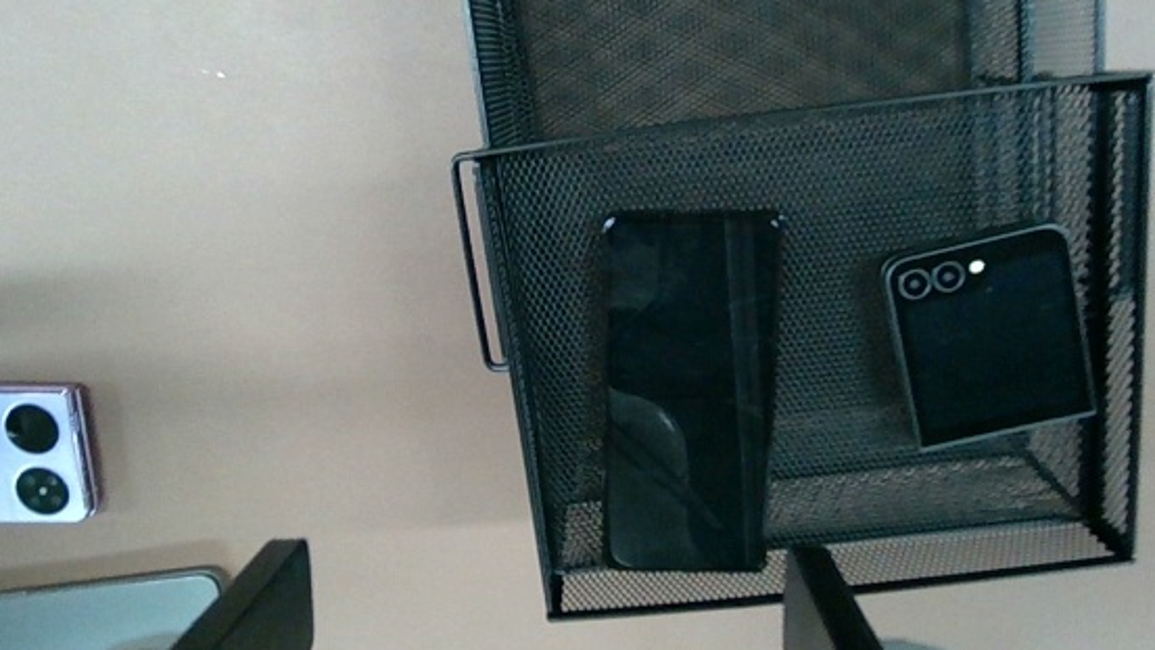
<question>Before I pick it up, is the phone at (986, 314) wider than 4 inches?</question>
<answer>No.</answer>
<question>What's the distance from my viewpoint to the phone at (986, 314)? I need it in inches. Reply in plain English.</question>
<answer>Approximately 12.5 inches.</answer>
